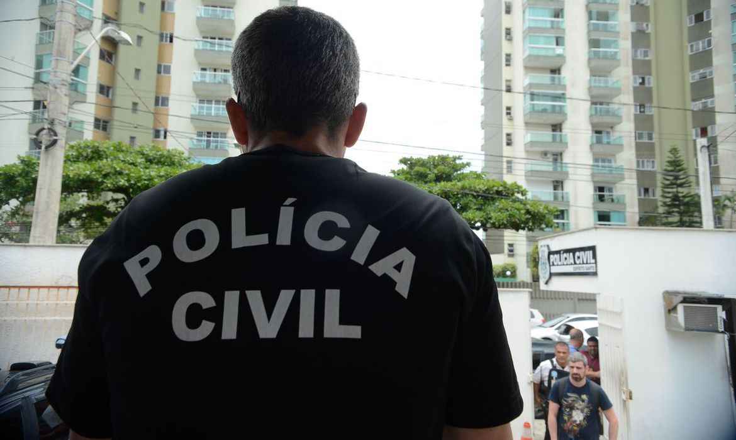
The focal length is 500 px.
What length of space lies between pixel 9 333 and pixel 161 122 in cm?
1218

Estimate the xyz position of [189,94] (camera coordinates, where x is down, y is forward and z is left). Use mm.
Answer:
(-3505, 13977, 4998)

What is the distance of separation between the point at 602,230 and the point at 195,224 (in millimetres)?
5399

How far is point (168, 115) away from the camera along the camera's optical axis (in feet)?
49.0

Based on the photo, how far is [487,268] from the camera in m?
0.55

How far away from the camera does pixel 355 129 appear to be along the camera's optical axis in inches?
25.5

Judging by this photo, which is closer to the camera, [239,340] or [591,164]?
[239,340]

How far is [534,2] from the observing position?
1941 centimetres

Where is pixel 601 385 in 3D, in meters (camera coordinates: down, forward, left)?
(1.69, 5.13, -2.40)

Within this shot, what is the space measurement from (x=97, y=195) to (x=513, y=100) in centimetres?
1584

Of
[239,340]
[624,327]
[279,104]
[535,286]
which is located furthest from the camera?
[535,286]

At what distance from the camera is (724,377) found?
16.0 ft

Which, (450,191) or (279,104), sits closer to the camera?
(279,104)

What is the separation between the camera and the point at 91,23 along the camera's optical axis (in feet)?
23.1

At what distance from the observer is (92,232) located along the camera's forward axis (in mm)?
10523

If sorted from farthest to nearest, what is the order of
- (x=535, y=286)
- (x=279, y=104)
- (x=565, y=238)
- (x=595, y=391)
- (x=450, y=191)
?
(x=535, y=286)
(x=450, y=191)
(x=565, y=238)
(x=595, y=391)
(x=279, y=104)

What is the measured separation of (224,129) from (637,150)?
620 inches

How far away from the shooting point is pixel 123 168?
10633 millimetres

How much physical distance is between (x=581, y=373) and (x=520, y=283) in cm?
1507

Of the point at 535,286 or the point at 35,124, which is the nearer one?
the point at 35,124

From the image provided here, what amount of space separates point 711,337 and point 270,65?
572cm

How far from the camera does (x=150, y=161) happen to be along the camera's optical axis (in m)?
11.6

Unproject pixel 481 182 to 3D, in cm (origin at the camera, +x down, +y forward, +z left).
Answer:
(-101, 1349, -306)
